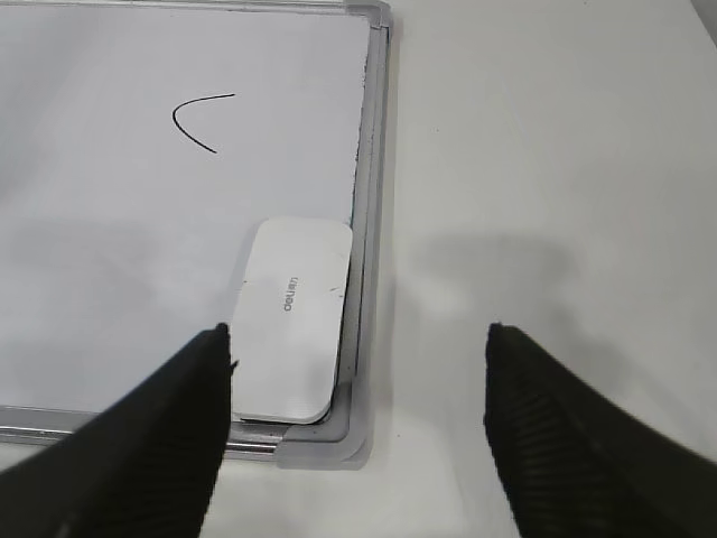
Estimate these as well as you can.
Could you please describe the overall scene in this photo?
A whiteboard with a grey frame lies on a pale, smooth surface, with a white rounded rectangular object resting on it near one corner. There is a short dark pen stroke on the board. Two dark, blurry gripper fingers reach in from the bottom of the view.
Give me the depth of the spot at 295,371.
292 millimeters
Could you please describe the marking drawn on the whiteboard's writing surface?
It is a single thin black line that bends sharply, like a sideways V with a rounded tip.
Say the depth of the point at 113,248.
378 millimeters
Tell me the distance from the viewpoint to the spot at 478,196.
421 millimeters
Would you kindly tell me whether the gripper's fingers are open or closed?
The gripper's fingers are open, with a wide gap between them.
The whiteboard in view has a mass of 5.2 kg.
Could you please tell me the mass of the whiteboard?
The whiteboard has a mass of 5.2 kg.
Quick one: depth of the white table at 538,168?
439 millimeters
